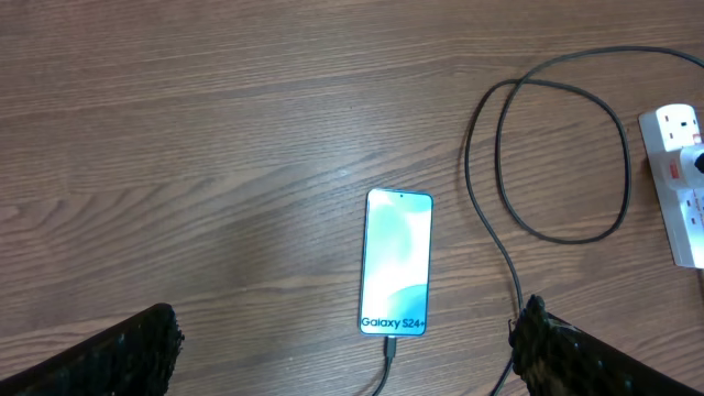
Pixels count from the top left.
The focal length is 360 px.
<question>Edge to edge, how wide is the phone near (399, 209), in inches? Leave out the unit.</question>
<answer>3.0</answer>
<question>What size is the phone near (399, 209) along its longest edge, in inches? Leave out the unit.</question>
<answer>6.1</answer>
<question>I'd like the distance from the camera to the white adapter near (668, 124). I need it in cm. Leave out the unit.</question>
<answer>44.3</answer>
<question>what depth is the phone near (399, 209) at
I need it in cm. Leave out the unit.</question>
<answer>39.9</answer>
